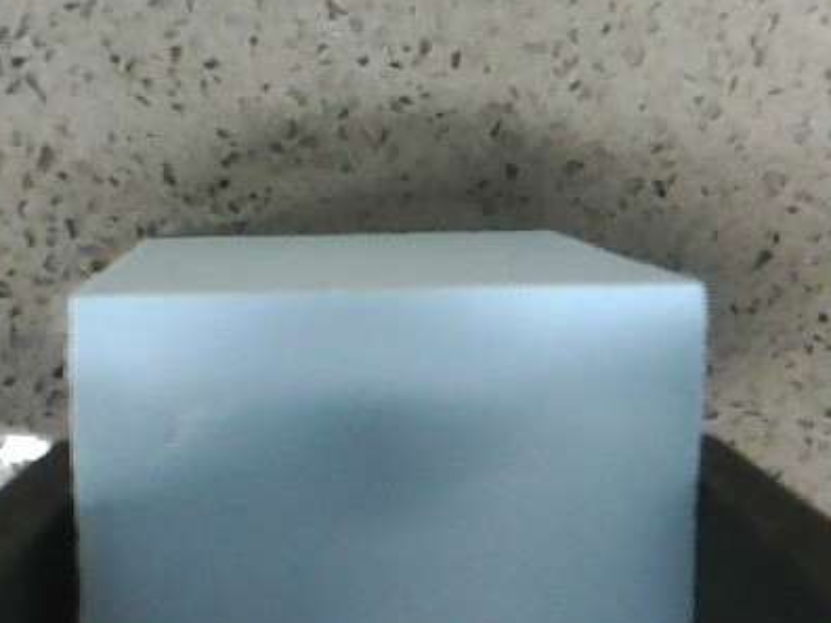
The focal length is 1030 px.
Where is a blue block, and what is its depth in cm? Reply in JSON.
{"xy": [389, 466], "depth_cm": 9.8}
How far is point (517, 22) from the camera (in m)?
0.156
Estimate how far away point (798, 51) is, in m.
0.161
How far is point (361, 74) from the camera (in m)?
0.154
